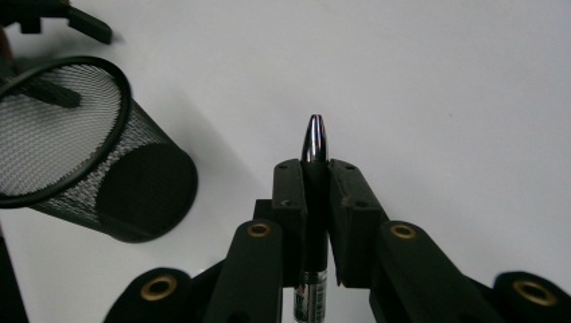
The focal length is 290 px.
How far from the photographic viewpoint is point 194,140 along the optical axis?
0.249m

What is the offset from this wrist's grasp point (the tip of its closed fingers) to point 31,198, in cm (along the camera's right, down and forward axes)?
(-11.9, 0.8, 1.4)

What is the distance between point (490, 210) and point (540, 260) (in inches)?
1.45

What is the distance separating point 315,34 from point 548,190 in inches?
8.87

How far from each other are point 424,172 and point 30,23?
39.6 cm

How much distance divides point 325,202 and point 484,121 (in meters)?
0.190

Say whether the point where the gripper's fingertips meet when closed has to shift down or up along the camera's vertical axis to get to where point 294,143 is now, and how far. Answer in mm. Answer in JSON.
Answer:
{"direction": "up", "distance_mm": 23}

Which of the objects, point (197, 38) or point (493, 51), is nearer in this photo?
point (493, 51)

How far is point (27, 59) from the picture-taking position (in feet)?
1.072

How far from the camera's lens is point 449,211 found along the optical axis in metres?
0.195

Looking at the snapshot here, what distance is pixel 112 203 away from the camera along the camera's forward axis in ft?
0.542

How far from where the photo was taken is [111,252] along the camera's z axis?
21.4 cm

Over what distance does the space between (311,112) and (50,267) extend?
0.762ft

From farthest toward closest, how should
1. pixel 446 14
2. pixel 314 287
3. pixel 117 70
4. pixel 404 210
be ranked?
1. pixel 446 14
2. pixel 404 210
3. pixel 117 70
4. pixel 314 287

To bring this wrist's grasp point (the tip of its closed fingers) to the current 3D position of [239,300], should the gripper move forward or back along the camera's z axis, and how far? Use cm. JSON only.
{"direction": "back", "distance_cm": 6.3}

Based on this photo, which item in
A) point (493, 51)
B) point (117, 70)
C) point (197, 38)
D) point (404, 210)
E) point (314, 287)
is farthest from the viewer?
point (197, 38)

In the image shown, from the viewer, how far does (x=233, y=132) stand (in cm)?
24.7

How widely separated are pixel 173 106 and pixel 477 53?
27.4 centimetres

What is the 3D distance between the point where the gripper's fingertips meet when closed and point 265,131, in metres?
0.138

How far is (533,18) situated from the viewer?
25.9cm

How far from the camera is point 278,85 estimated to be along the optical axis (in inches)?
10.37

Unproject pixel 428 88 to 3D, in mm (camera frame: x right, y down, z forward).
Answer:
(120, -62, 241)

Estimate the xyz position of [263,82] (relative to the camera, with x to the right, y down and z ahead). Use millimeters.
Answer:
(-19, -73, 267)

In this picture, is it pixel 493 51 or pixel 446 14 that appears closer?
pixel 493 51

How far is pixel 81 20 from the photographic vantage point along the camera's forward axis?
30.0cm

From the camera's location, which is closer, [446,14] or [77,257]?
[77,257]

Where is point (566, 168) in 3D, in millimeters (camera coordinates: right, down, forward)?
(192, 4, 198)
